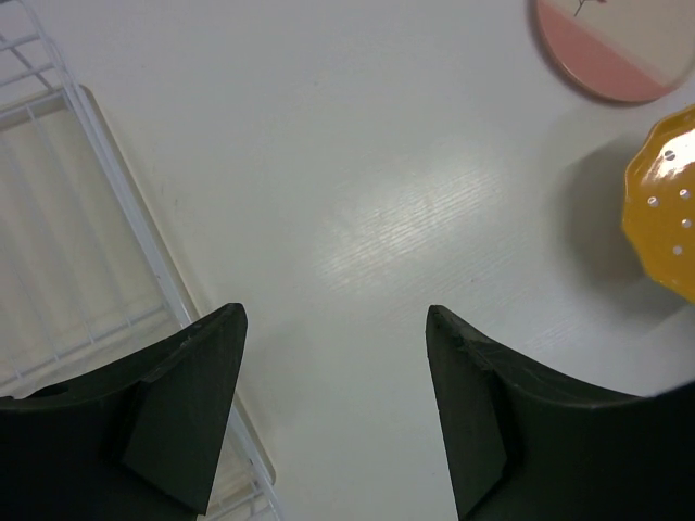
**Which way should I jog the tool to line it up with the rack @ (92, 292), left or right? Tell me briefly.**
Hmm, left.

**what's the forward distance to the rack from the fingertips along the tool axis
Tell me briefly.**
Close to 0.137 metres.

